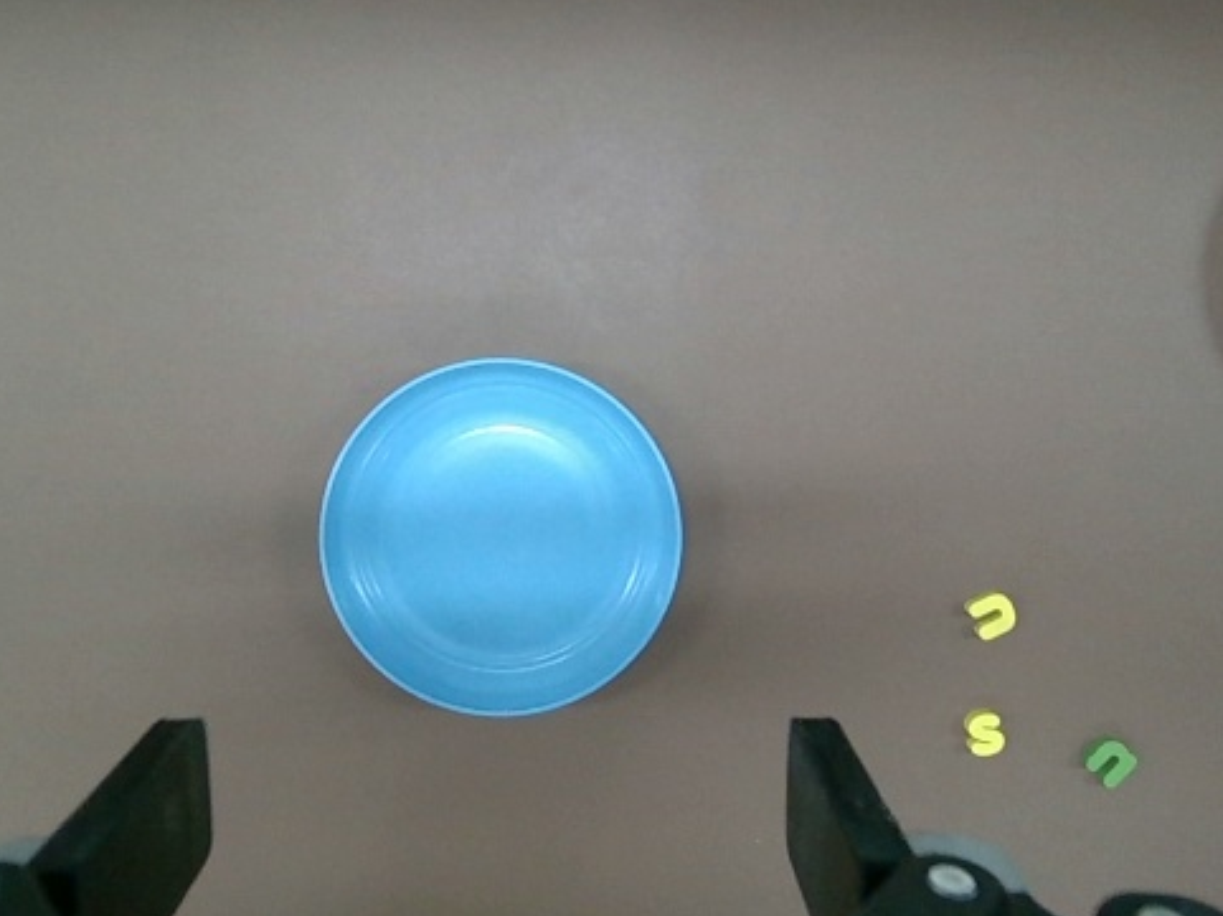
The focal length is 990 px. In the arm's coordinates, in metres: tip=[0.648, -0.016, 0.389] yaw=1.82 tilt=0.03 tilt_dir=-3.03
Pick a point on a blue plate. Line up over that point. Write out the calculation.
Blue plate: at (501, 508)
Going straight down, the gripper lands at: (543, 441)
Error right in the image ≈ -0.025 m
Error up in the image ≈ -0.037 m
Image right, in the arm's axes = (cos(yaw), sin(yaw)) = (cos(1.82), sin(1.82)) = (-0.247, 0.969)
Image up, in the arm's axes = (-sin(yaw), cos(yaw)) = (-0.969, -0.247)
Move = error right × image right + error up × image up = -0.025 × (-0.247, 0.969) + (-0.037) × (-0.969, -0.247) = (0.042, -0.015) m
Target = tip + move = (0.648, -0.016) + (0.042, -0.015) = (0.690, -0.031) m
Length of the move = √(0.042² + (-0.015)²) = 0.045 m
Already lined up (within 0.02 m)? 0.045 ≥ 0.02, so no
